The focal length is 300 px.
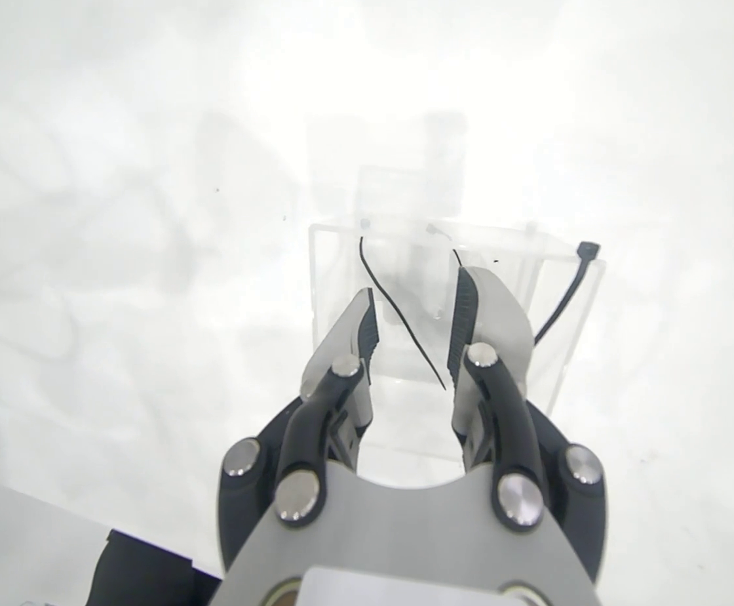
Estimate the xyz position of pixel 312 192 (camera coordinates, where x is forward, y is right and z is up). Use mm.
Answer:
(136, -23, 51)

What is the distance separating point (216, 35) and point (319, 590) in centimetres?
17.5

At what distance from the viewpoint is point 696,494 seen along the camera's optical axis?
0.144 metres

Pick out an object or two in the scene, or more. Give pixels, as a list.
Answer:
- clear plastic block (510, 281)

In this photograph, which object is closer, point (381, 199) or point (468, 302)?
point (468, 302)

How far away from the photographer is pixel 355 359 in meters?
0.089

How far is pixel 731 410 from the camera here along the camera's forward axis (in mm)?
122

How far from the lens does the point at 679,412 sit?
0.129 m

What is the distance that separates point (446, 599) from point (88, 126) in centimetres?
21.5

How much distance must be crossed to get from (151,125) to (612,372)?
0.245 m

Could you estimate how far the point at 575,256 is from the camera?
115mm

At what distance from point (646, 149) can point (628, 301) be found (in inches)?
2.50

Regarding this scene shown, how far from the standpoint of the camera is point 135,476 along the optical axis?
0.847ft

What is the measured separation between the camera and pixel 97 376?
22.1 cm

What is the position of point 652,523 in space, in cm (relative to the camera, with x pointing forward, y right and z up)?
(15.9, 17.4, -13.4)

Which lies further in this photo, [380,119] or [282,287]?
[282,287]

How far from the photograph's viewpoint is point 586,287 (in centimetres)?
11.9

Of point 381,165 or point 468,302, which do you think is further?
point 381,165
